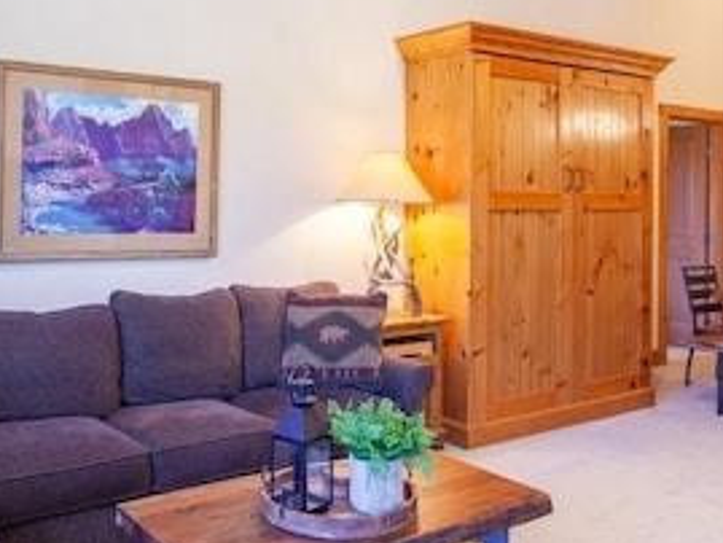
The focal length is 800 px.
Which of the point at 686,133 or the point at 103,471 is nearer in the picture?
the point at 103,471

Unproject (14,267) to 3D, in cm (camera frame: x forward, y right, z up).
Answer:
(351, -157, 2)

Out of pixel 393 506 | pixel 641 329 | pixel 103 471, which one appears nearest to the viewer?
pixel 393 506

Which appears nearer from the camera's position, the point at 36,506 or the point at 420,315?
the point at 36,506

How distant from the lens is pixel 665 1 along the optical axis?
6749 millimetres

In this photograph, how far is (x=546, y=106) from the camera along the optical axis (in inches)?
187

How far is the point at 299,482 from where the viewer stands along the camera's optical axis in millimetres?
2347

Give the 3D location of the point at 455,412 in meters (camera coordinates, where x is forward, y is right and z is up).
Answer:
(4.61, 0.50, -0.76)

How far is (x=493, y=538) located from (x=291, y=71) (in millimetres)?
2713

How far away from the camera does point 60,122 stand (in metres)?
3.53

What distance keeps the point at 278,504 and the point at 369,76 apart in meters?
2.98

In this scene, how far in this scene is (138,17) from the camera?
3734 millimetres

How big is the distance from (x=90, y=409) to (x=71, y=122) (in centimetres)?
130

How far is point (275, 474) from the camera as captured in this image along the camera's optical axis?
2501mm

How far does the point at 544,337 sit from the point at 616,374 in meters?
0.77

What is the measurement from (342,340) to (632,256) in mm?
2628

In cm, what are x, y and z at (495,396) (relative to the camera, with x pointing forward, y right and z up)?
(466, 73, -68)

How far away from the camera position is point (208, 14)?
3969mm

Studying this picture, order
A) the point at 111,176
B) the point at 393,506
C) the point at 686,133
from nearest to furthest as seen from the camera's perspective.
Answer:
the point at 393,506
the point at 111,176
the point at 686,133

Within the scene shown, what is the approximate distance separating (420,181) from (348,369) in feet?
4.94

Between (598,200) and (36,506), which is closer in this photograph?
(36,506)

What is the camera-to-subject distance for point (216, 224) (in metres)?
4.08

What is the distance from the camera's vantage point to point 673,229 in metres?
7.67
